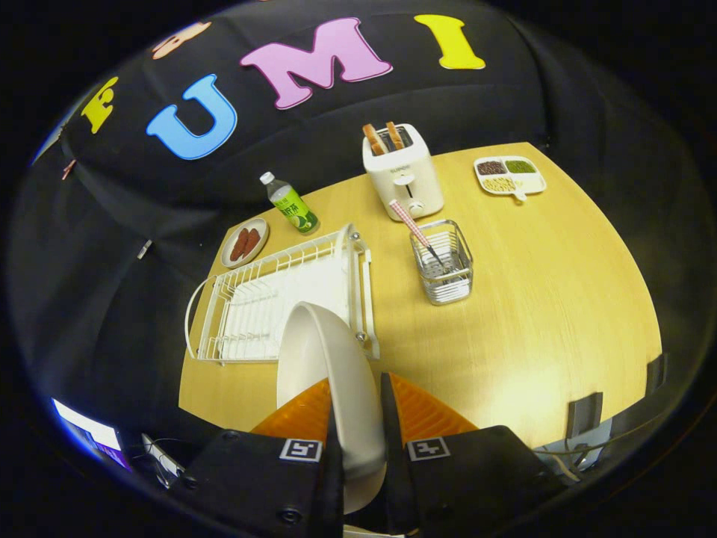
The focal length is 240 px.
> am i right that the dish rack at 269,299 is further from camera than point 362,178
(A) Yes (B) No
B
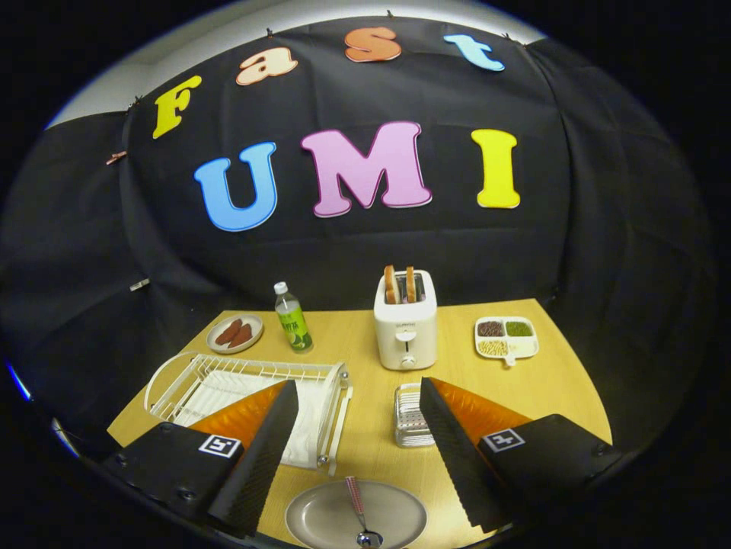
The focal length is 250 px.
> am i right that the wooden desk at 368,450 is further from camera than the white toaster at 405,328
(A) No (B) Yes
A
